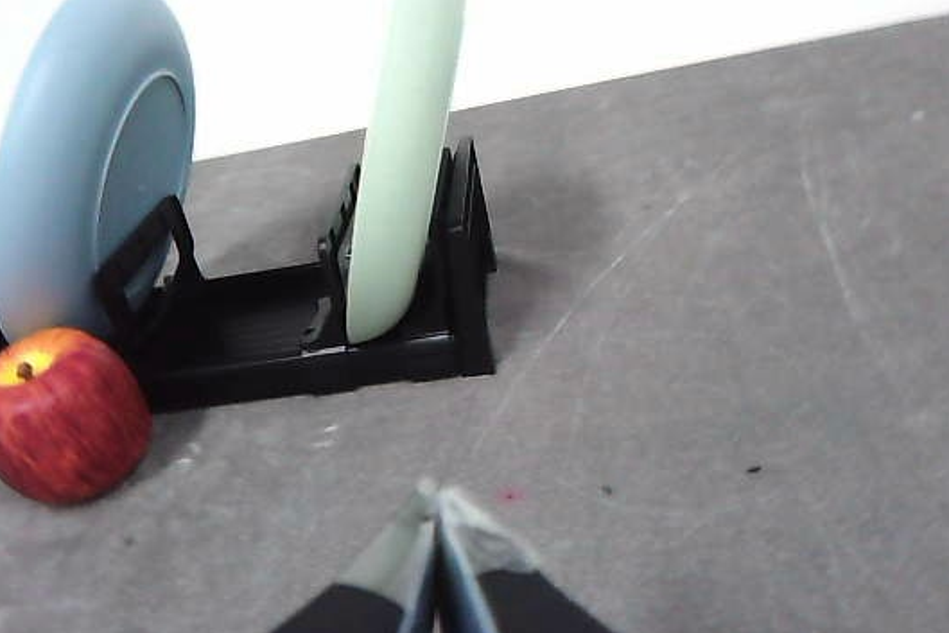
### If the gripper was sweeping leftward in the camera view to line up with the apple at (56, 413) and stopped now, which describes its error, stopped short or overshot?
stopped short

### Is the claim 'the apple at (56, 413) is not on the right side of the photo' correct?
yes

